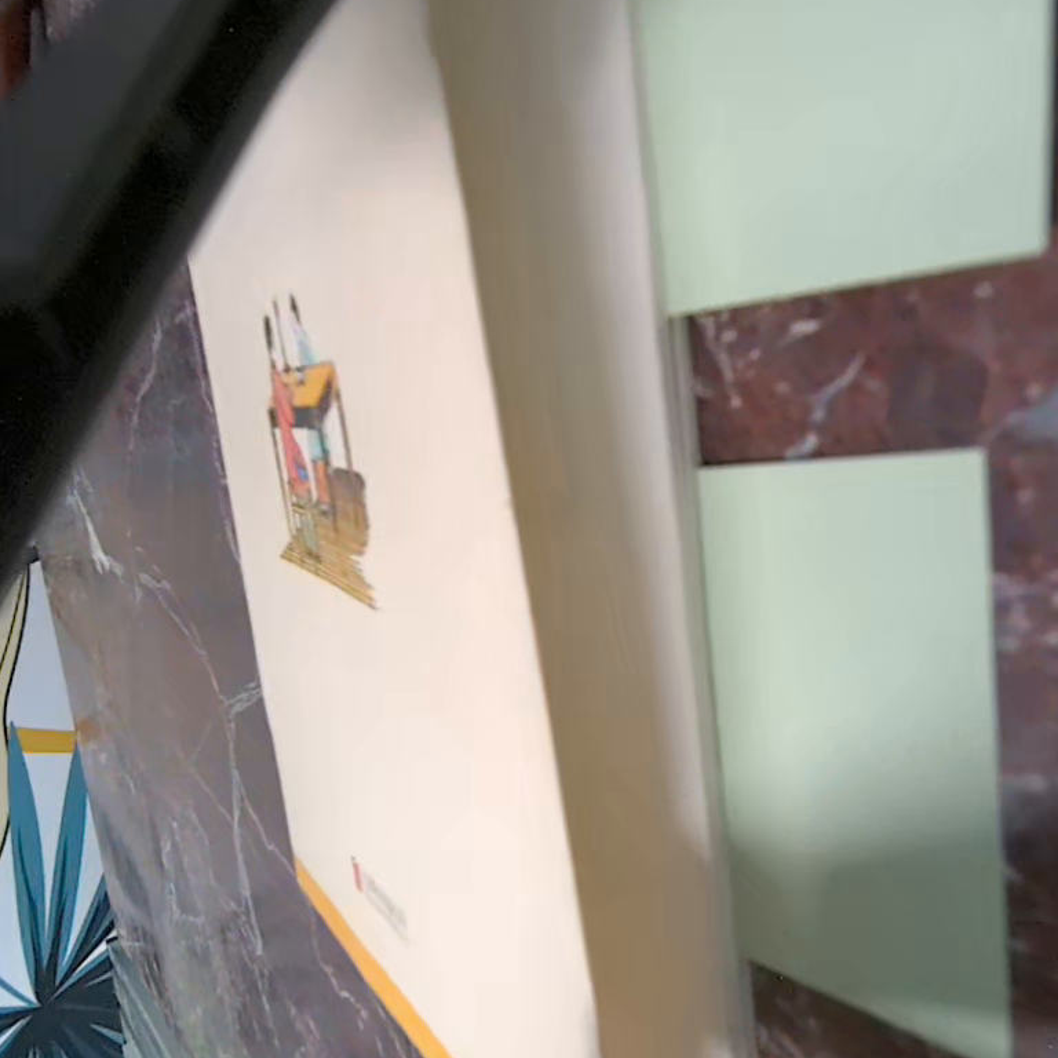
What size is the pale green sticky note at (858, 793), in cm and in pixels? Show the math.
Real size ≈ 5.2 cm
Endpoints: (840, 459), (870, 1011)
Apparent size = sqrt((870 - 840)^2 + (1011 - 459)^2) = 553 px
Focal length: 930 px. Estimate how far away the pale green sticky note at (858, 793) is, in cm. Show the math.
Distance from the camera = focal length * real size / apparent size = 930 * 5.2 / 553 = 8.7 cm
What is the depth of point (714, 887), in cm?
10.6
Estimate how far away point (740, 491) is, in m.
0.094
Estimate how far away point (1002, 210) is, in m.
0.068
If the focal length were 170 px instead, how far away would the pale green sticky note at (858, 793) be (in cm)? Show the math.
Distance from the camera = focal length * real size / apparent size = 170 * 5.2 / 553 = 1.6 cm
